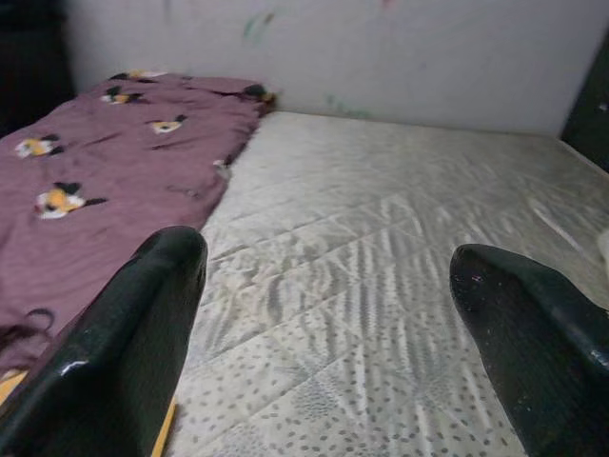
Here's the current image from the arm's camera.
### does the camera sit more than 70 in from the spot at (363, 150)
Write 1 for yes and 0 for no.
0

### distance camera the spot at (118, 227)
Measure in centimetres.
70.0 cm

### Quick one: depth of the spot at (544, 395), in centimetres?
6.6 cm

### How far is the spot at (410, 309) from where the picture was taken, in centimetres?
61.3 cm

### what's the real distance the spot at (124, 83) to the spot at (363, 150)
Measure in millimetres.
839 mm

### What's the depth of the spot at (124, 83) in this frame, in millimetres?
1303 mm

